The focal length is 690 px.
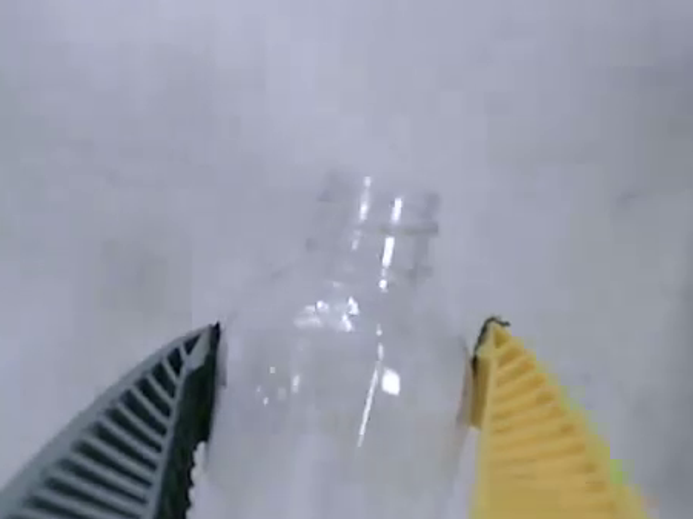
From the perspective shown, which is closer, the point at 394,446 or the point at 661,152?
the point at 394,446

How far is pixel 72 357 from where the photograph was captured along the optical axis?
0.16 meters

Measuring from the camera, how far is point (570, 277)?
16.8cm

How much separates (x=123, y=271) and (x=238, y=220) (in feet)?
0.10

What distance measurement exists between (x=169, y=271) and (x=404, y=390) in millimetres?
72

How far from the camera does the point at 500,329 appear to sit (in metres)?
0.13

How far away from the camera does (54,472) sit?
0.09m

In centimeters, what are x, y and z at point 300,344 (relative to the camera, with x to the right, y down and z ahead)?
(-0.8, 1.4, 11.6)

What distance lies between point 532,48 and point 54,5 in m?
0.11

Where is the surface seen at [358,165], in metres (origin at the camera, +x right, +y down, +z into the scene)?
(0.003, -0.022, 0.163)

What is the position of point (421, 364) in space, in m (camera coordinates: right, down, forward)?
(0.012, 0.018, 0.117)

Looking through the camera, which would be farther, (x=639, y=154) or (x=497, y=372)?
(x=639, y=154)

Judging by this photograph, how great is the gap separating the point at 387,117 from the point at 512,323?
5.7cm

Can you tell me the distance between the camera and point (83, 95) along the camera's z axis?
6.25 inches

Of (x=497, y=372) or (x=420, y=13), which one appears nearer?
(x=497, y=372)

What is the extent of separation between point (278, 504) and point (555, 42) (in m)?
0.12

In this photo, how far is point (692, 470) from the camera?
0.17 meters

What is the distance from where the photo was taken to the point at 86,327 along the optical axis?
0.16 metres

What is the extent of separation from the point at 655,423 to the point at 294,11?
129 millimetres

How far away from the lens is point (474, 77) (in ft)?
0.54

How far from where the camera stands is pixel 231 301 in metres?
0.16
